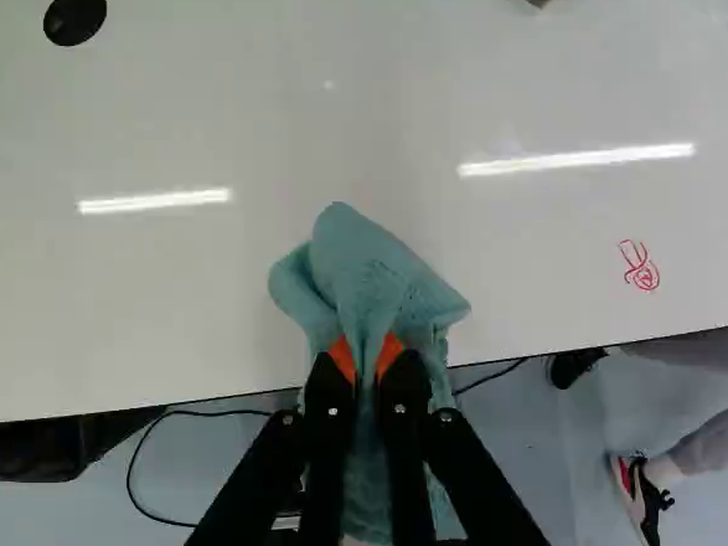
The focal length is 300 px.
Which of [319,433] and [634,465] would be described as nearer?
[319,433]

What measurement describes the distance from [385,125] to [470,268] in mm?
192

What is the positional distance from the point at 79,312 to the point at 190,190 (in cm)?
18.1

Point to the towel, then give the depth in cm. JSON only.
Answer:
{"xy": [370, 281], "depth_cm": 18.9}

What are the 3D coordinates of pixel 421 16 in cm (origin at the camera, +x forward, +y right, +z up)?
(37.4, 6.9, 31.1)

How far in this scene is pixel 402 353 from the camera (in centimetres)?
15.5

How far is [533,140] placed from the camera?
353 millimetres

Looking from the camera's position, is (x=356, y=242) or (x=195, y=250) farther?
(x=195, y=250)

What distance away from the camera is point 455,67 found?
0.365 meters

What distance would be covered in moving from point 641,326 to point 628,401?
40.86 inches

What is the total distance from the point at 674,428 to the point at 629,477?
0.293 m

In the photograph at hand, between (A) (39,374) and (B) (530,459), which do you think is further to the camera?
(B) (530,459)

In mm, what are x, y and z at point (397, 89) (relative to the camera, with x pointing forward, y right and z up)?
(361, 39, 215)

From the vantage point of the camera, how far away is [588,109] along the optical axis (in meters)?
0.358

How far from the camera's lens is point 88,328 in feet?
1.044

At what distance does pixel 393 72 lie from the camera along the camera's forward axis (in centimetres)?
36.4

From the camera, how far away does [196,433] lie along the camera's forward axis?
1.023m

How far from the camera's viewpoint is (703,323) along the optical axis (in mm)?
325
